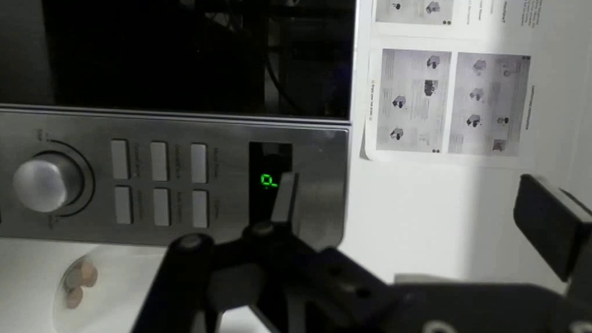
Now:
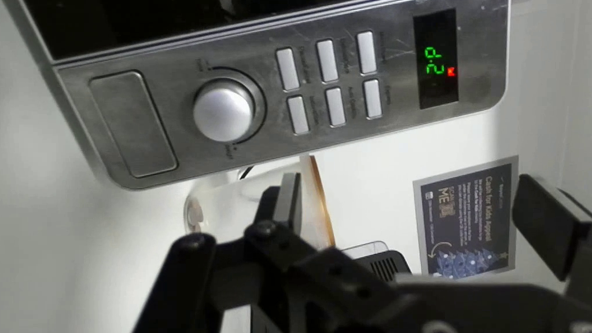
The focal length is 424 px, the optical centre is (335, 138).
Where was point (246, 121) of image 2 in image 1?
[64, 197]
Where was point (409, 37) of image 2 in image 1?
[243, 160]
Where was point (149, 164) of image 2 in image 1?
out of view
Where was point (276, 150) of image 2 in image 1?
[97, 233]
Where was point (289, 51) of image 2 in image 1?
[123, 143]
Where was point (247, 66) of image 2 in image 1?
[83, 147]
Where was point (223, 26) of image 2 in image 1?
[67, 106]
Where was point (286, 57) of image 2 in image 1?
[120, 147]
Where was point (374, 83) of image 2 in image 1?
[203, 194]
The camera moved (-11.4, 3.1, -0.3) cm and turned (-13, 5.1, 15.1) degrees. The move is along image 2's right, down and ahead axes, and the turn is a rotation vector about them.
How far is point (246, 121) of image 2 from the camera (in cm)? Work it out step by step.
Same point in image 1: (64, 197)
Lens distortion: small
Corrected for the turn = (64, 197) rotated by (13, -5.1, -15.1) degrees = (29, 178)
Parallax in x = 29 − 246 = -217 px
Pixels from centre = 29 − 335 = -306 px
Depth = (focal length × move right − pixels from centre × move ahead) ÷ parallax = (424 × (-11.4) − (-306) × (-0.3)) ÷ (-217) = (-4833.6 − 91.8) ÷ (-217) = -4925.4 ÷ (-217) = 22.7 cm
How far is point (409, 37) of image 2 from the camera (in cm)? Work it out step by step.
Same point in image 1: (243, 160)
Lens distortion: small
Corrected for the turn = (243, 160) rotated by (13, -5.1, -15.1) degrees = (198, 93)
Parallax in x = 198 − 409 = -211 px
Pixels from centre = 198 − 335 = -137 px
Depth = (focal length × move right − pixels from centre × move ahead) ÷ parallax = (424 × (-11.4) − (-137) × (-0.3)) ÷ (-211) = (-4833.6 − 41.1) ÷ (-211) = -4874.7 ÷ (-211) = 23.1 cm
